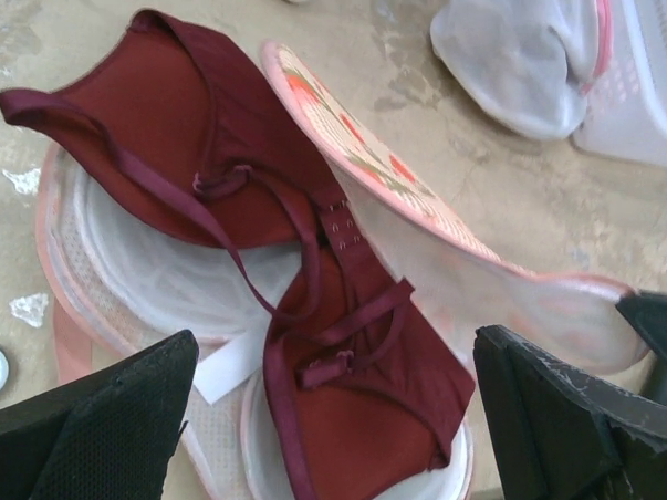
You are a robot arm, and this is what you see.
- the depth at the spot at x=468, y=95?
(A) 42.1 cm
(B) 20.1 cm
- (A)
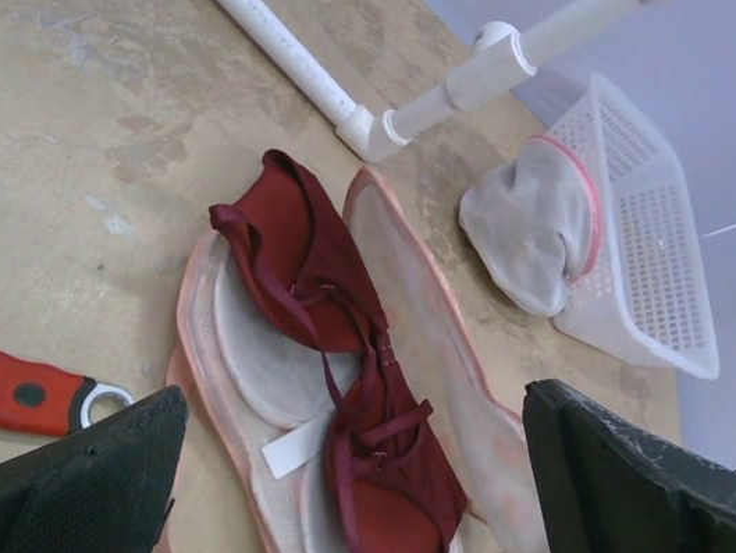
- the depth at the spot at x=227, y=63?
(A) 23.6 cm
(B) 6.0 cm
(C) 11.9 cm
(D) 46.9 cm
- (D)
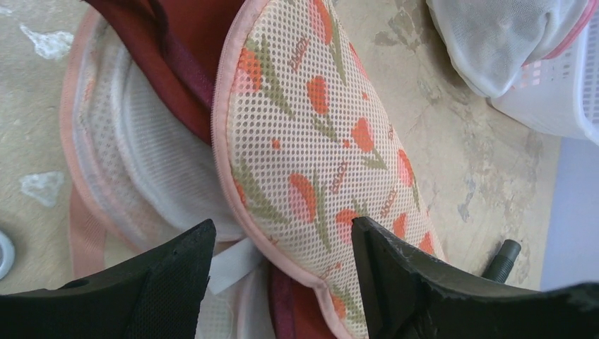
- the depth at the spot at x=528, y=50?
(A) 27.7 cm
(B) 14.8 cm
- (A)
